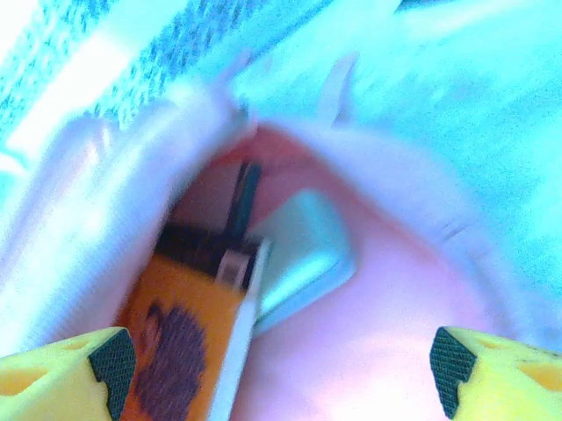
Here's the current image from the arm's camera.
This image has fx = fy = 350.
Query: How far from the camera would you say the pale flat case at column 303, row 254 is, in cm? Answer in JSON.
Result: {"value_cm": 24}
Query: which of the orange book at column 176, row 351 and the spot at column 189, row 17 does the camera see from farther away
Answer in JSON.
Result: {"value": "spot at column 189, row 17"}
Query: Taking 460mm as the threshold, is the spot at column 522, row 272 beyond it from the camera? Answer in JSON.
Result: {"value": false}
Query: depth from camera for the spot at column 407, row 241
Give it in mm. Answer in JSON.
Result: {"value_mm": 273}
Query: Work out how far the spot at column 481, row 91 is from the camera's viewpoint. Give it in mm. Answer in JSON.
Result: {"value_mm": 278}
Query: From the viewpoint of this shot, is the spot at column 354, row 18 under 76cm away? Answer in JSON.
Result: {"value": true}
